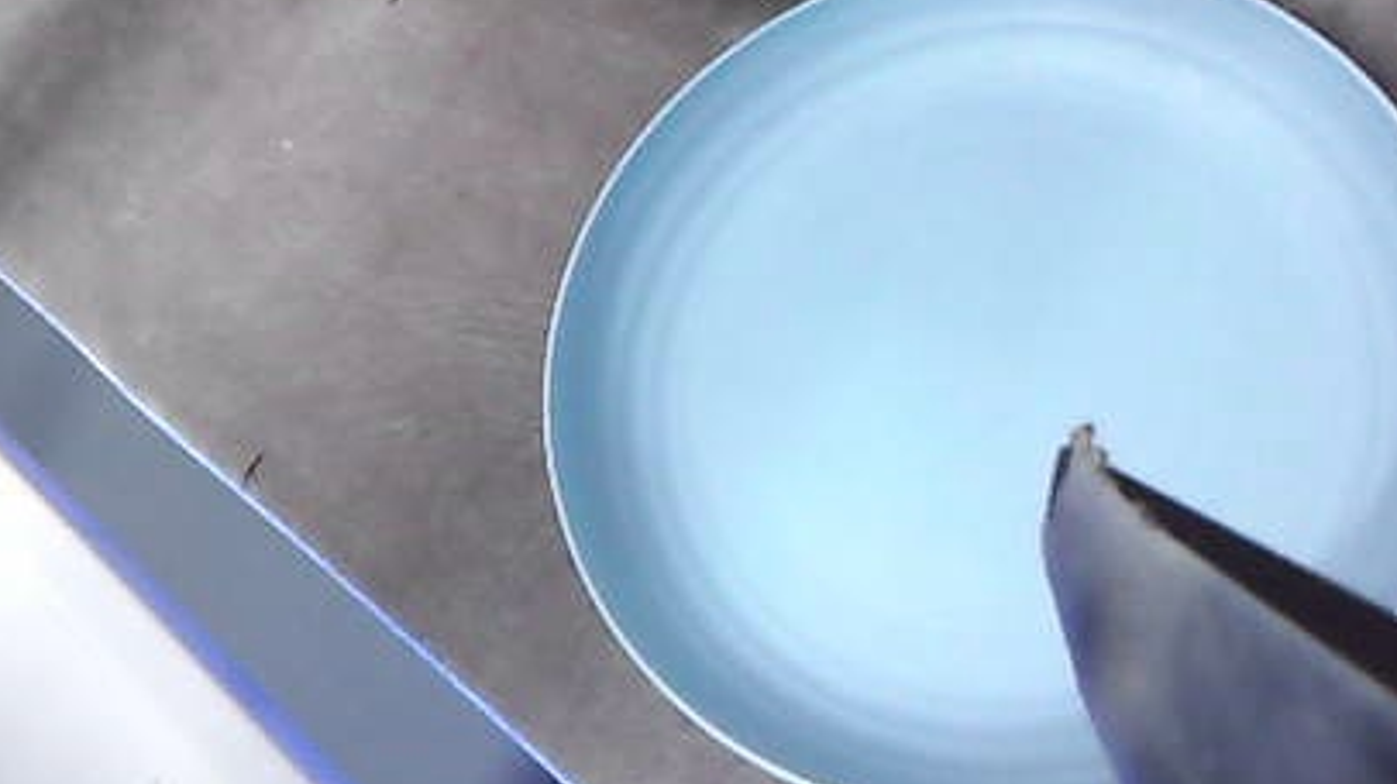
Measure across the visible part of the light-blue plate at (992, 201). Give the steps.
True span: about 19.9 cm
Edge pixels: (624, 638), (1388, 104)
Span in the image = sqrt((1388 - 624)^2 + (638 - 104)^2) = 932 px
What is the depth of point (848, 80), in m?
0.40
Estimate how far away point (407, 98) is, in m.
0.49
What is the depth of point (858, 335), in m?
0.38
